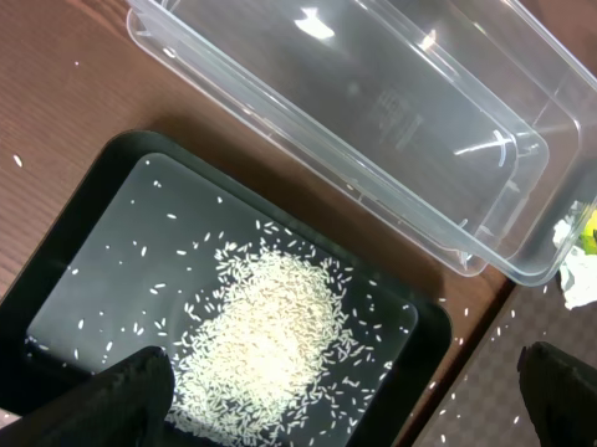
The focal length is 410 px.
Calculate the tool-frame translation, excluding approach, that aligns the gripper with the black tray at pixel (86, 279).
Left: 17.3 centimeters, then down: 8.2 centimeters
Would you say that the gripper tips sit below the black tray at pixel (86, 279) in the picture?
Yep
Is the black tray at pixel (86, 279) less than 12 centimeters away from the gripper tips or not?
Nope
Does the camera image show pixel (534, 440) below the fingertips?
Yep
